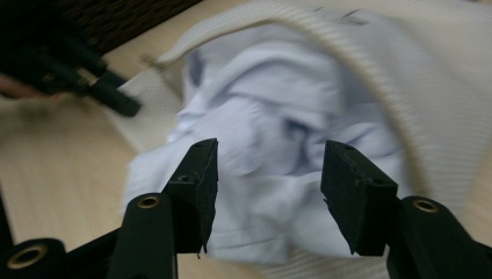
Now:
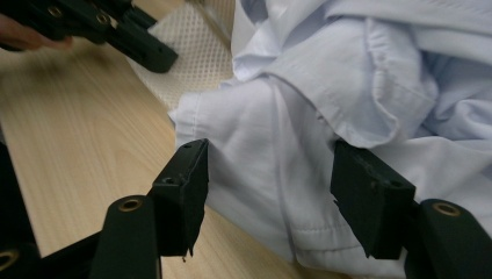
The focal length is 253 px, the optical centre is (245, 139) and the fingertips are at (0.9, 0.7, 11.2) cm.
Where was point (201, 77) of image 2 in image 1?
[160, 121]
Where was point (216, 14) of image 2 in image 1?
[173, 77]
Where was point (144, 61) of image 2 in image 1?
[116, 108]
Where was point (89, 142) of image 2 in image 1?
[69, 174]
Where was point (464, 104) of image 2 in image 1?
[313, 147]
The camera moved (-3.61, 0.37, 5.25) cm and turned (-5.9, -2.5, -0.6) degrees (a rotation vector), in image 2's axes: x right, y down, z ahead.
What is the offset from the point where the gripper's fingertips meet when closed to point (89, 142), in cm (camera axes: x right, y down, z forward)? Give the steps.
In image 1: (69, 174)
Lens distortion: small
Without the rotation = (69, 174) rotated by (5.9, 2.5, 0.6) degrees = (86, 145)
Disparity in x = 86 - 89 = -3 px, too small to triangulate
Depth by eye ≈ 18.7 cm
Right of the camera = (x - centre x) * depth / focal length = (89 - 245) * 18.7 / 253 = -11.5 cm
Down from the camera = (y - centre y) * depth / focal length = (142 - 139) * 18.7 / 253 = 0.2 cm
From the fingertips = (right, down, depth) - fingertips = (-11.5, 0.2, 18.7) - (0.9, 0.7, 11.2) = (-12.4, -0.5, 7.5) cm
Between the fingers? no
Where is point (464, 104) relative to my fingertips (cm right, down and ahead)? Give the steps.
In image 1: (313, 147)
Lens distortion: small
Without the rotation = (313, 147) rotated by (5.9, 2.5, 0.6) degrees = (325, 122)
Disparity in x = 325 - 464 = -139 px
Pixels from centre = 325 - 245 = 80 px
Depth = (focal length * move right - pixels from centre * move ahead) / disparity = (253 * (-3.61) - 80 * 5.25) / (-139) = (-913.33 - 420) / (-139) = -1333.33 / (-139) = 9.6 cm
Right of the camera = (x - centre x) * depth / focal length = (464 - 245) * 9.6 / 253 = 8.3 cm
Down from the camera = (y - centre y) * depth / focal length = (104 - 139) * 9.6 / 253 = -1.3 cm
From the fingertips = (right, down, depth) - fingertips = (8.3, -1.3, 9.6) - (0.9, 0.7, 11.2) = (7.4, -2.0, -1.6) cm
Between the fingers? no
